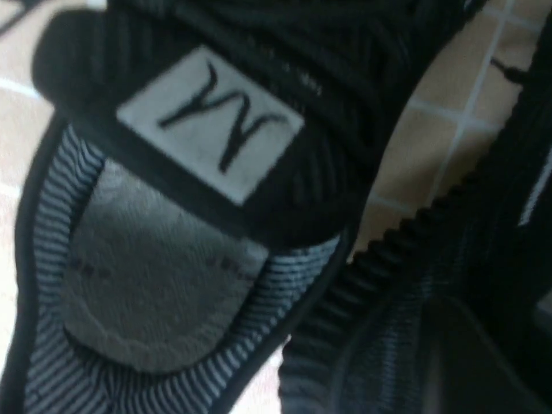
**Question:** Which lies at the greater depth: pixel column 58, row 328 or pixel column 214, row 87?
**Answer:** pixel column 58, row 328

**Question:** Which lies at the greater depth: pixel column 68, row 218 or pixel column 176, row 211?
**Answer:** pixel column 176, row 211

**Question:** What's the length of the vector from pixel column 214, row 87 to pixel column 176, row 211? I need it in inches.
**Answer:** 3.4 in

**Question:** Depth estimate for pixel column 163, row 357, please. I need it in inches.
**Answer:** 6.8 in

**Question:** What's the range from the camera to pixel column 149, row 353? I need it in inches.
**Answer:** 6.8 in

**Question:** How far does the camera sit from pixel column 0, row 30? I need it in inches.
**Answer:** 7.5 in

